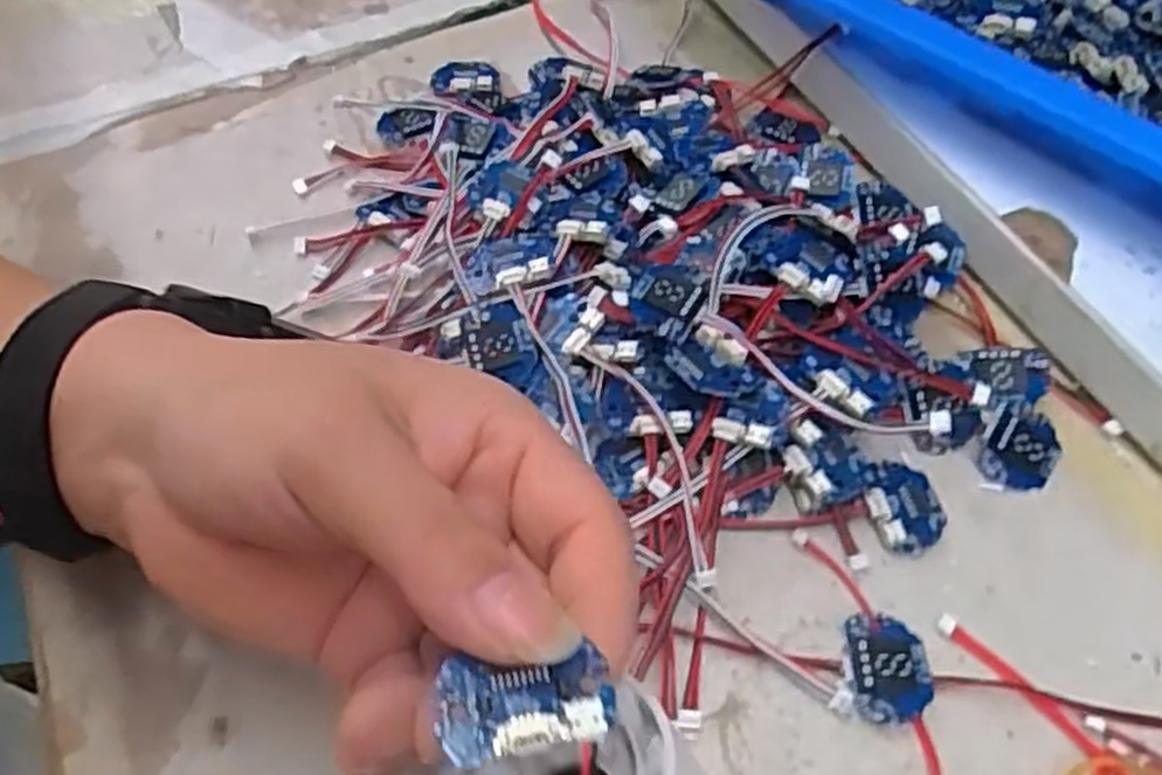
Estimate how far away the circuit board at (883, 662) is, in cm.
25.3
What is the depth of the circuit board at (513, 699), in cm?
15.0
